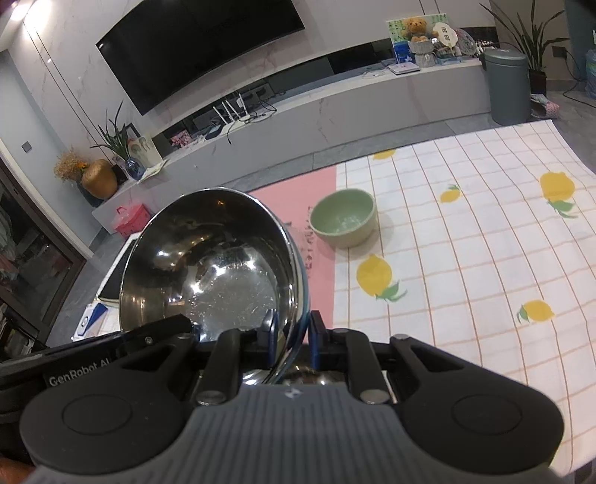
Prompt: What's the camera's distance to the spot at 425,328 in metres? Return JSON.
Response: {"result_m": 0.282}

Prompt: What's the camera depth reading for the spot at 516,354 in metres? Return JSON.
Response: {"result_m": 0.209}

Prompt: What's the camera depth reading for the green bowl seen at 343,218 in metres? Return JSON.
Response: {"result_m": 0.433}

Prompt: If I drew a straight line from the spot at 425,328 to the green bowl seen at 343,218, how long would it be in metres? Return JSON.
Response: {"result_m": 0.217}

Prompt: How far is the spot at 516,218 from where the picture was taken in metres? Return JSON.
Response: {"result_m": 0.307}

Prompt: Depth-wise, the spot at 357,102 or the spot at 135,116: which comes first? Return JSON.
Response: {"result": "spot at 357,102"}

